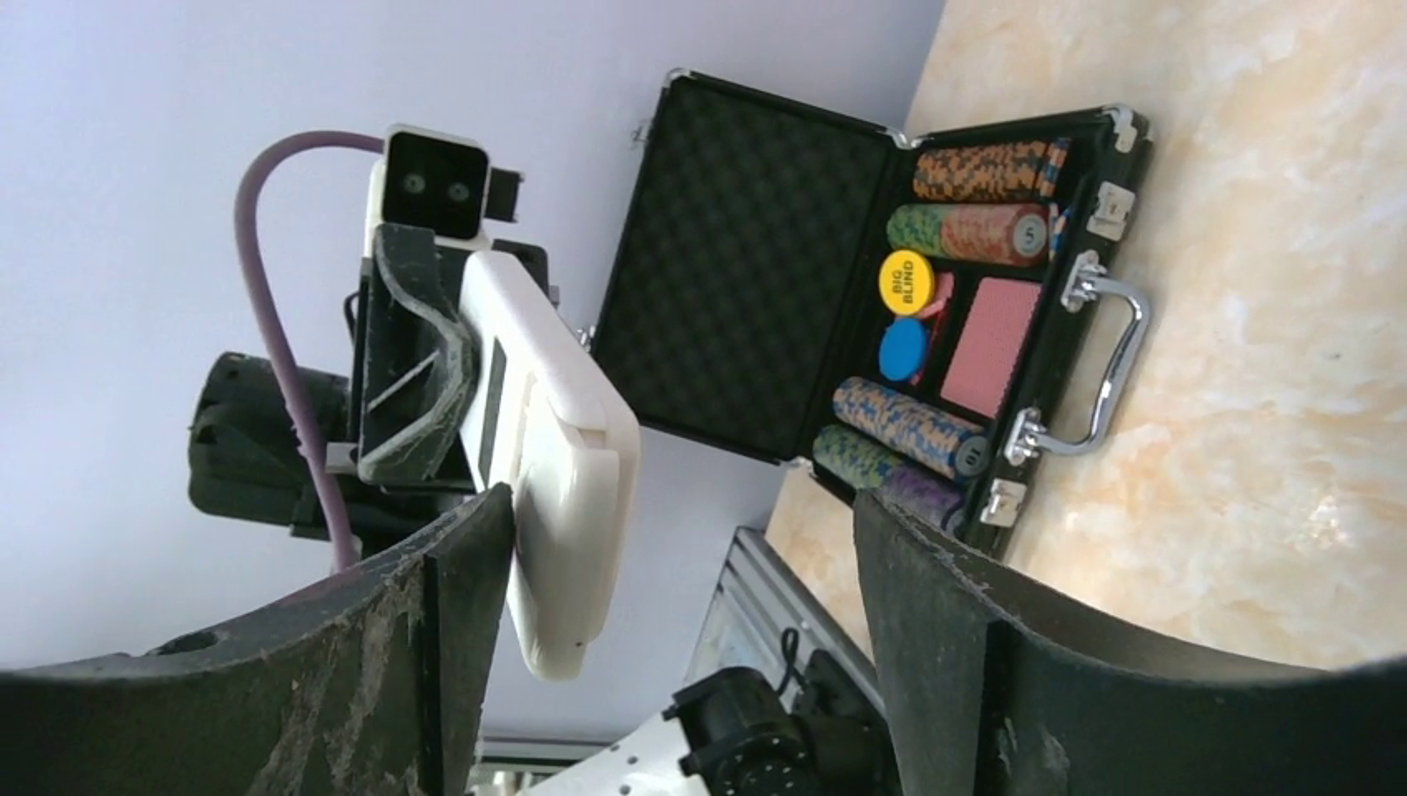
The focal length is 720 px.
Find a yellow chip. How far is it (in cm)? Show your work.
Pixel: (905, 282)
Edge pixels: (906, 249), (906, 315)
Size in pixels = 315 - 249 = 66 px
Physical size ≈ 5.1 cm
Depth = focal length · physical size / size in pixels = 720 · 5.1 / 66 = 55.6 cm
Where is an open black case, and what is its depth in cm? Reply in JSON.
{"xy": [747, 297], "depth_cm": 62.9}
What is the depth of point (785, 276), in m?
0.63
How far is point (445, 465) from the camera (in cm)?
25.0
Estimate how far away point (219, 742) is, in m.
0.06
